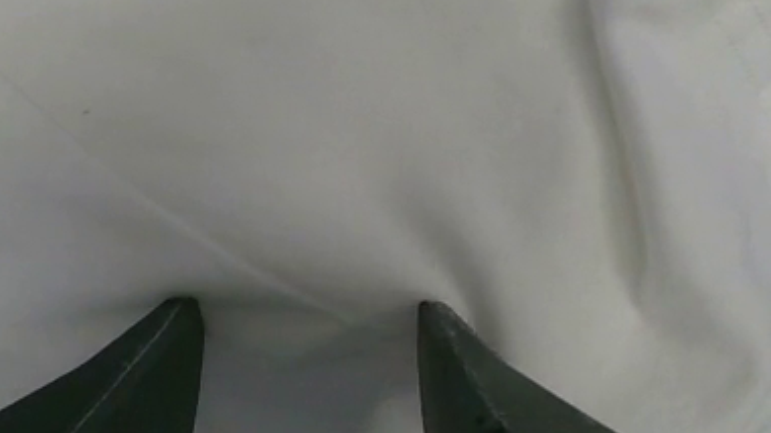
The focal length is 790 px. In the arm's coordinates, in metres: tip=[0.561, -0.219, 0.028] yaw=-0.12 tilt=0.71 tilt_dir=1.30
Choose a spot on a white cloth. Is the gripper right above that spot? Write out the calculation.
White cloth: at (551, 15)
Going straight down, the gripper lands at: (304, 303)
Error right in the picture ≈ 0.048 m
Error up in the picture ≈ 0.057 m
Picture right, in the arm's axes = (cos(yaw), sin(yaw)) = (cos(-0.12), sin(-0.12)) = (0.993, -0.120)
Picture up, in the arm's axes = (-sin(yaw), cos(yaw)) = (0.120, 0.993)
Move = error right * picture right + error up * picture up = 0.048 * (0.993, -0.120) + 0.057 * (0.120, 0.993) = (0.055, 0.051) m
New position = tip + move = (0.561, -0.219) + (0.055, 0.051) = (0.616, -0.168) m
Length of the move = sqrt(0.055^2 + 0.051^2) = 0.075 m
Lined up (within 0.02 m)? 0.075 >= 0.02, so no
